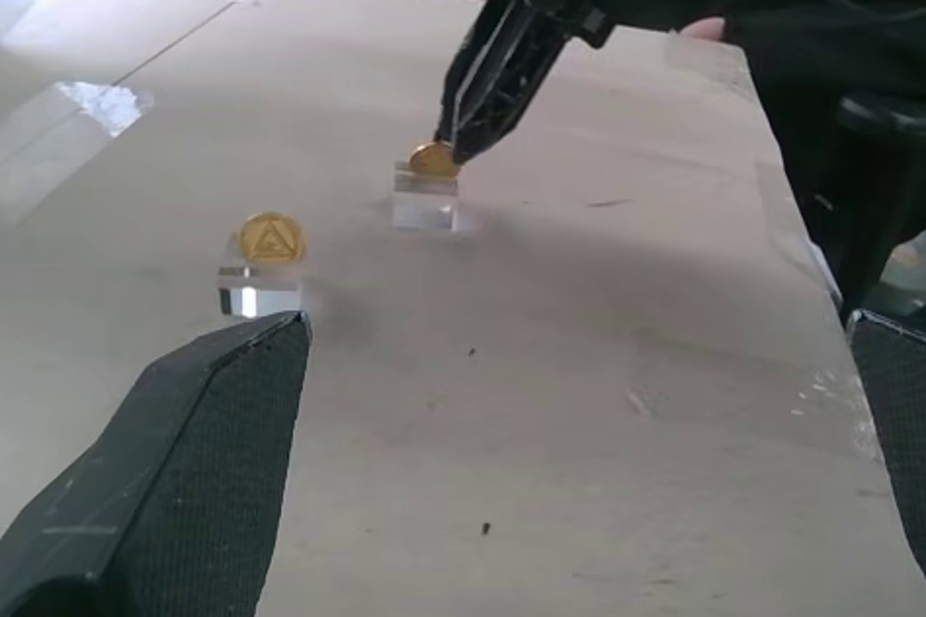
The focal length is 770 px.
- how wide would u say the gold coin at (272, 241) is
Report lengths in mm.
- 21 millimeters
